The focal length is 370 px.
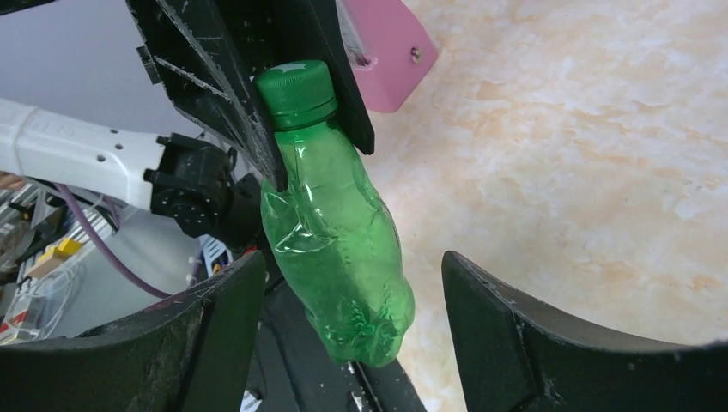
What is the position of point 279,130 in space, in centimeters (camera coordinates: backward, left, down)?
(-13.3, 3.0, -2.8)

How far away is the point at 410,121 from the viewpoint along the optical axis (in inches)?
17.69

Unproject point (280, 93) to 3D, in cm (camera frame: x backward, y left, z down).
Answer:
(-12.6, 2.9, -3.9)

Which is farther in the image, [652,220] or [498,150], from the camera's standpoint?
[498,150]

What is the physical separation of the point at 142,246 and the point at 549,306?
2.151 ft

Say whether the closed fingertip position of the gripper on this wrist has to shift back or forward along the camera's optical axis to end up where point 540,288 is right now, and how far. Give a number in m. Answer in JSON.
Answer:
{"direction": "forward", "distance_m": 0.142}

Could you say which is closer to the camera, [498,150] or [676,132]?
[676,132]

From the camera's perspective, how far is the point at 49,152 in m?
0.33

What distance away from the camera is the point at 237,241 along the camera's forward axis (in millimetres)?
456

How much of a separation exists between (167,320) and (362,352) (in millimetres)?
116

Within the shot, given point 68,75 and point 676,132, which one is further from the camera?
point 68,75

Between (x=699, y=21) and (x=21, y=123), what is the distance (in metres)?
0.61

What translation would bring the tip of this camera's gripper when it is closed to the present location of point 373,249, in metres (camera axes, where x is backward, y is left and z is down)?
(-0.008, -0.008, -0.003)

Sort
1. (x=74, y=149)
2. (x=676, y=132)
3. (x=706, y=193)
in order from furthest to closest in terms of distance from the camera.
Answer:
(x=74, y=149), (x=676, y=132), (x=706, y=193)

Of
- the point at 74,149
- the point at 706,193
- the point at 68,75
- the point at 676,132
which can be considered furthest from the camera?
the point at 68,75

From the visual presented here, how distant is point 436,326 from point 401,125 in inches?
9.60

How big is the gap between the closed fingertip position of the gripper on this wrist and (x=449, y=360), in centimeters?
19.5

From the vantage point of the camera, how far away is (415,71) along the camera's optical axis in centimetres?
46.2

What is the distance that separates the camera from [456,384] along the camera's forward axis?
288 mm

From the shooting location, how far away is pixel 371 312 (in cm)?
16.3

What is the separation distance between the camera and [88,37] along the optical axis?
0.54 metres

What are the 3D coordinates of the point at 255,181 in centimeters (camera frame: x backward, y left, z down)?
(-52.9, 15.5, -3.8)

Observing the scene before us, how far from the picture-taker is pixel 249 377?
0.37 metres

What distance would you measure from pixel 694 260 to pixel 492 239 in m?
0.14

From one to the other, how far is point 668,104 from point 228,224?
0.45 m

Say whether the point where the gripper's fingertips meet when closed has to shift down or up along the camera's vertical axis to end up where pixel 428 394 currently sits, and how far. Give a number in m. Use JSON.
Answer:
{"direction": "down", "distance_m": 0.128}

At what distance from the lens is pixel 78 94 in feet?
1.88
